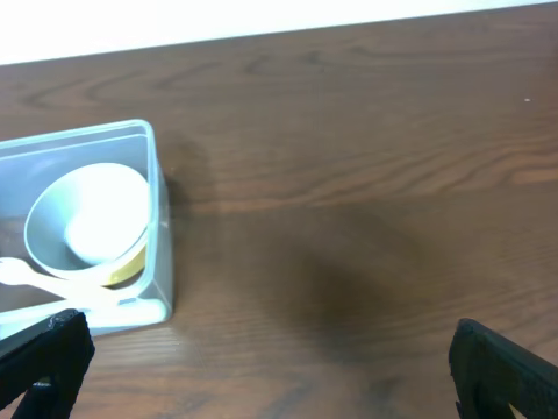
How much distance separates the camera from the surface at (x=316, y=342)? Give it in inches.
13.1 in
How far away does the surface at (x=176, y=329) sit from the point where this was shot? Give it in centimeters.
34.4 cm
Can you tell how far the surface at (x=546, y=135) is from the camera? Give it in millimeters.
458 mm
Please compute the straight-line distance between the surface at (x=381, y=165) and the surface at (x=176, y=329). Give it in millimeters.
286 mm
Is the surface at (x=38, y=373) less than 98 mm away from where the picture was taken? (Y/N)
Y
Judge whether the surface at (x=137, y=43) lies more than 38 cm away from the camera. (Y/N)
Y
